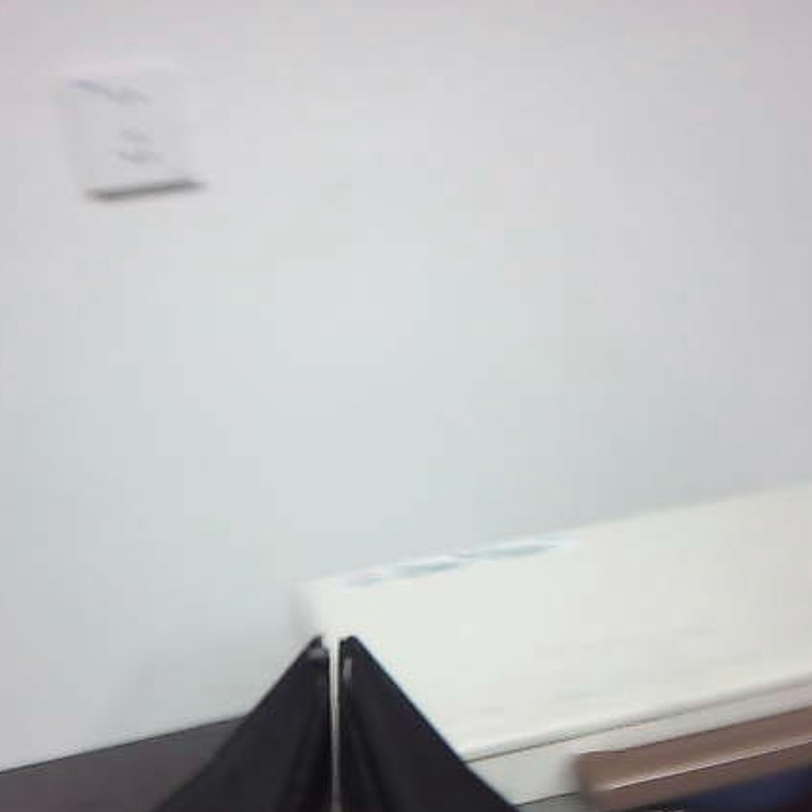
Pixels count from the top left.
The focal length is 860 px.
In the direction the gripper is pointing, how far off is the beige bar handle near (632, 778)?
15.9 centimetres

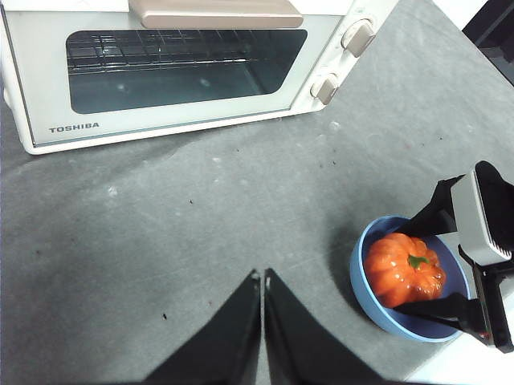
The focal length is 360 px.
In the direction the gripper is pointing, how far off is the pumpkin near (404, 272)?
21.8 centimetres

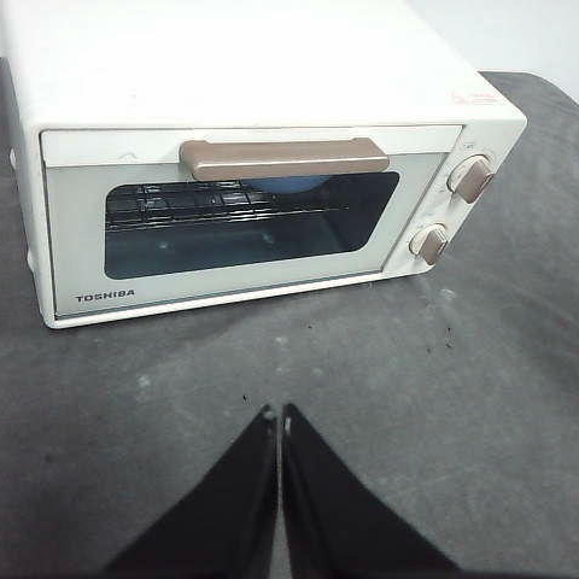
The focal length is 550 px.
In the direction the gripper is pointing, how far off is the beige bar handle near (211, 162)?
20.6 centimetres

